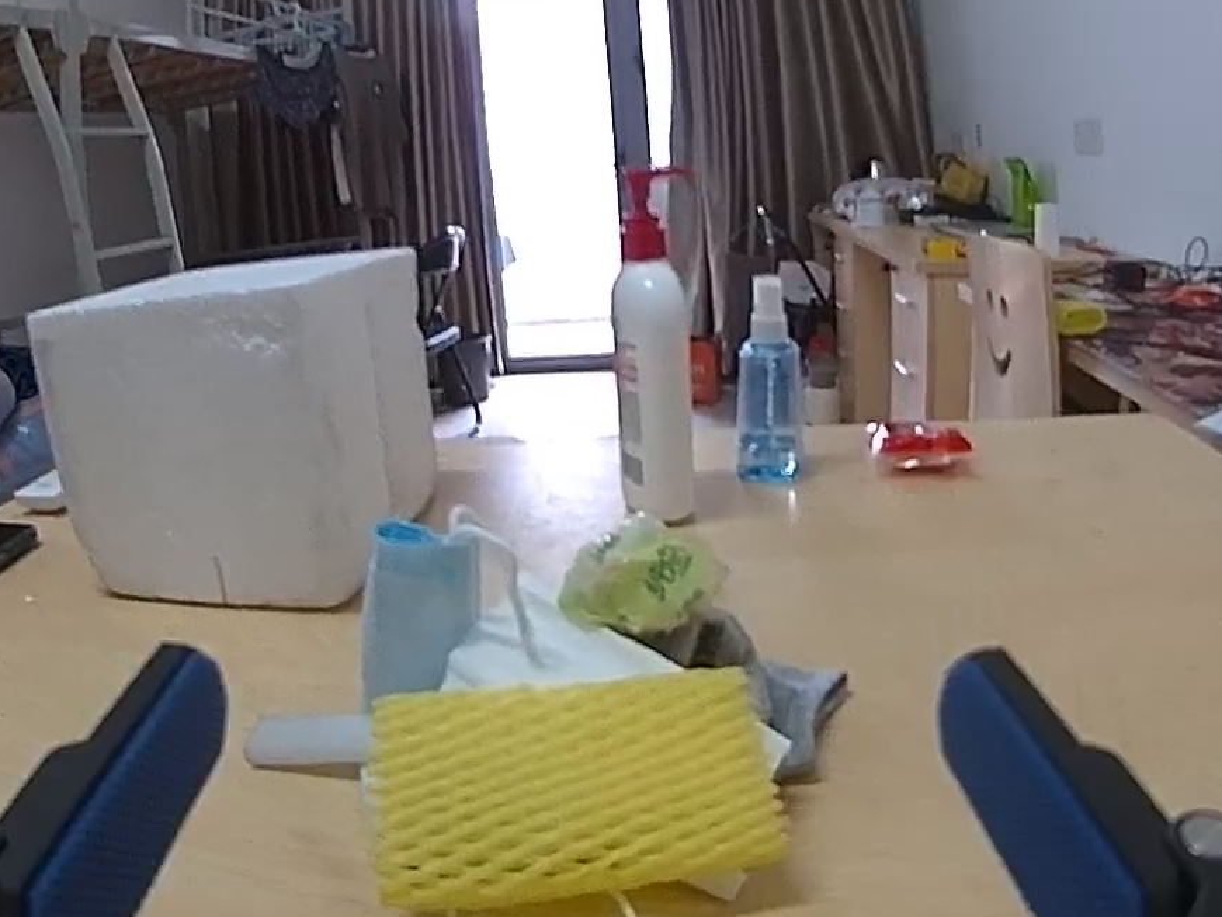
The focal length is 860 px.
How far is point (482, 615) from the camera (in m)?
0.296
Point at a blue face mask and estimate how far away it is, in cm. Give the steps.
Position in the image: (419, 605)
Opposite edges: (361, 612), (476, 617)
Size in the image = √((476 − 361)² + (617 − 612)²) = 115 px
Actual size ≈ 4.1 cm
Distance = focal length × actual size / size in the image = 860 × 4.1 / 115 = 30.7 cm
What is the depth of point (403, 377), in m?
0.504
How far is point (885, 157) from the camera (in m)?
3.437
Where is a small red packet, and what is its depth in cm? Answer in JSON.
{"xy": [895, 441], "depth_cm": 52.9}
